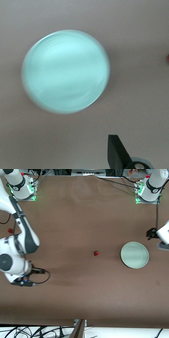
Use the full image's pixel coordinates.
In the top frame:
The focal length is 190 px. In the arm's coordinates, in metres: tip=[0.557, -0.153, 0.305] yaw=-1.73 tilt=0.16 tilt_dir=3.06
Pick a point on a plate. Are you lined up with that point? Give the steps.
Plate: at (65, 72)
Where the gripper would land: (58, 61)
Offset right in the image ≈ 0.017 m
Offset up in the image ≈ -0.028 m
Image right, in the arm's axes = (cos(yaw), sin(yaw)) = (cos(-1.73), sin(-1.73)) = (-0.159, -0.987)
Image up, in the arm's axes = (-sin(yaw), cos(yaw)) = (0.987, -0.159)
Move = offset right × image right + offset up × image up = 0.017 × (-0.159, -0.987) + (-0.028) × (0.987, -0.159) = (-0.030, -0.012) m
New position = tip + move = (0.557, -0.153) + (-0.030, -0.012) = (0.527, -0.165) m
Distance to move = √((-0.030)² + (-0.012)²) = 0.032 m
Lined up (within 0.02 m)? 0.032 ≥ 0.02, so no
